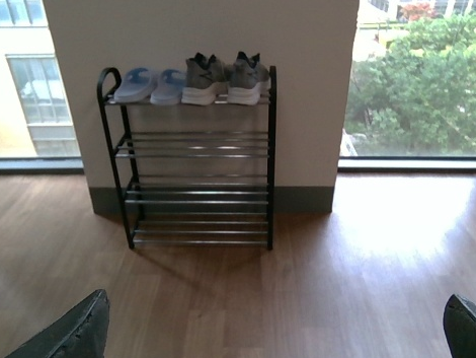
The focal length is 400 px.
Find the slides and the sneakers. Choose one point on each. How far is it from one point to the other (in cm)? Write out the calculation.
Slides: at (132, 86), depth ≈ 116.9 cm
Sneakers: at (222, 80), depth ≈ 116.5 cm
Difference in the image plane ≈ 26.3 cm
Depth difference = 116.9 − 116.5 = 0.4 cm
Total distance = √(difference in the image plane² + depth difference²) = √(26.3² + 0.4²) = 26.3 cm
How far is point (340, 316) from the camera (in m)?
1.090
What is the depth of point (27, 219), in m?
1.506
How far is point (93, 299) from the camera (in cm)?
9.3
